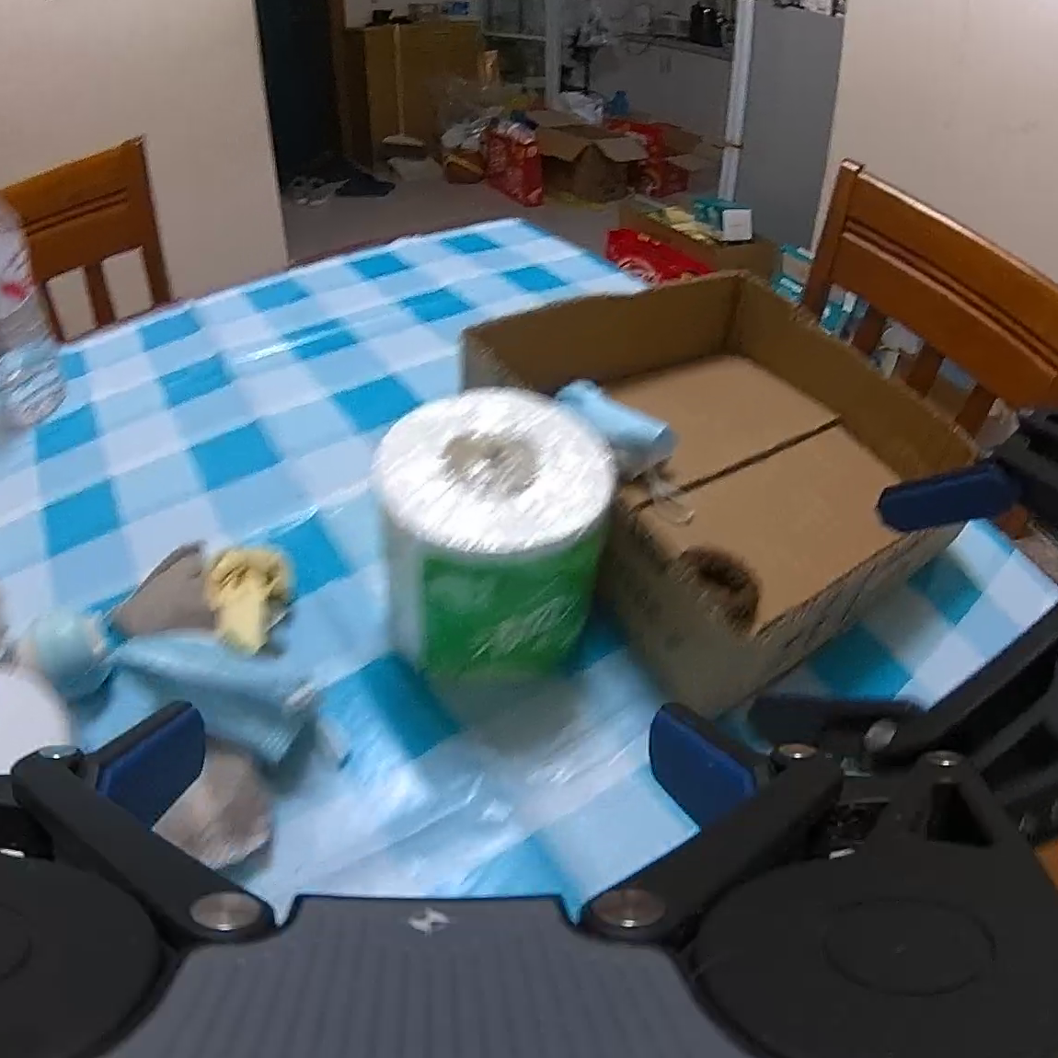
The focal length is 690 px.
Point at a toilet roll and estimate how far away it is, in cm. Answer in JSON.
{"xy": [493, 487], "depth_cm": 27.0}
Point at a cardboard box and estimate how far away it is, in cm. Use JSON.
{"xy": [790, 432], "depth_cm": 42.2}
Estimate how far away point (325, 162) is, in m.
3.521
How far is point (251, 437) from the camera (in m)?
0.467
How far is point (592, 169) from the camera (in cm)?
284.9
